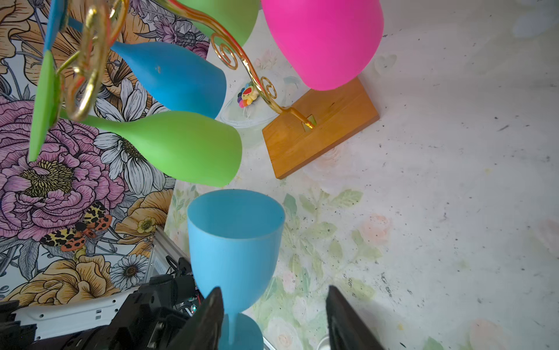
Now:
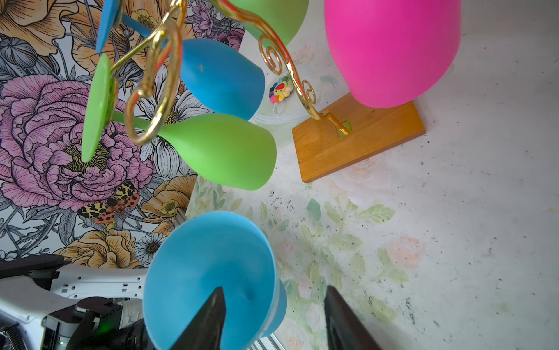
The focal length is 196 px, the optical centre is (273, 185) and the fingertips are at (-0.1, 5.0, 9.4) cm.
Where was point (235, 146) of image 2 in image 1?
[197, 140]
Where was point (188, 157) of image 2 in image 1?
[148, 154]
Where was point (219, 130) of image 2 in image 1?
[179, 125]
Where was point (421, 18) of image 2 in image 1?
out of view
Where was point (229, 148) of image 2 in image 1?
[191, 142]
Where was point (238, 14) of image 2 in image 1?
[188, 12]
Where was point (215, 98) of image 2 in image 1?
[174, 97]
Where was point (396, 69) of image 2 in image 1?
[331, 48]
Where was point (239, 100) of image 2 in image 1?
[200, 99]
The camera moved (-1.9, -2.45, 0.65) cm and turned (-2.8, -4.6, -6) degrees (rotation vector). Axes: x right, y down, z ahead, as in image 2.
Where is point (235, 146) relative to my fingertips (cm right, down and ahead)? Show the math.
In image 1: (197, 140)
Lens distortion: small
Without the rotation = (197, 140) rotated by (2.8, 4.6, 6) degrees = (219, 124)
Shift in y = 124 − 146 = -22 px
Pixels from centre = 124 − 185 = -61 px
Depth = (focal length × move down − pixels from centre × move ahead) ÷ shift = (196 × (-2.45) − (-61) × 0.65) ÷ (-22) = (-480.2 − (-39.65)) ÷ (-22) = -440.55 ÷ (-22) = 20.0 cm
Right of the camera ≈ -3.9 cm
Down from the camera ≈ -3.7 cm
From the fingertips = (right, down, depth) − fingertips = (-3.9, -3.7, 20.0) − (-0.1, 5.0, 9.4) = (-3.8, -8.7, 10.6) cm
If I closed now, would that point be between the fingertips? no
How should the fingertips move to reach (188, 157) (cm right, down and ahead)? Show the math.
In image 1: (148, 154)
Lens distortion: small
Without the rotation = (148, 154) rotated by (2.8, 4.6, 6) degrees = (172, 134)
Shift in y = 134 − 157 = -23 px
Pixels from centre = 134 − 185 = -51 px
Depth = (focal length × move down − pixels from centre × move ahead) ÷ shift = (196 × (-2.45) − (-51) × 0.65) ÷ (-23) = (-480.2 − (-33.15)) ÷ (-23) = -447.05 ÷ (-23) = 19.4 cm
Right of the camera ≈ -8.5 cm
Down from the camera ≈ -2.6 cm
From the fingertips = (right, down, depth) − fingertips = (-8.5, -2.6, 19.4) − (-0.1, 5.0, 9.4) = (-8.4, -7.6, 10.0) cm
If I closed now, would that point be between the fingertips? no
